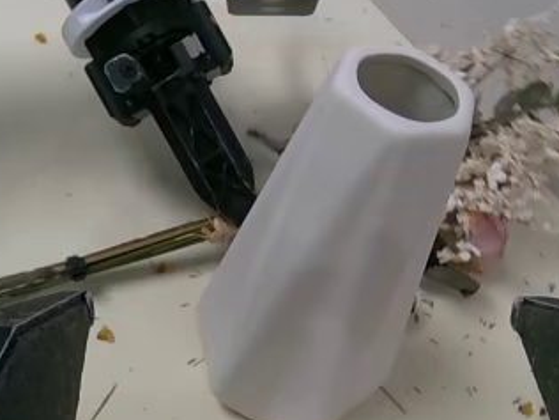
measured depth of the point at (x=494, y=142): 12.9 inches
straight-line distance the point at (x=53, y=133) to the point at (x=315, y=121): 7.7 inches
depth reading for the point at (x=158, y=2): 11.8 inches
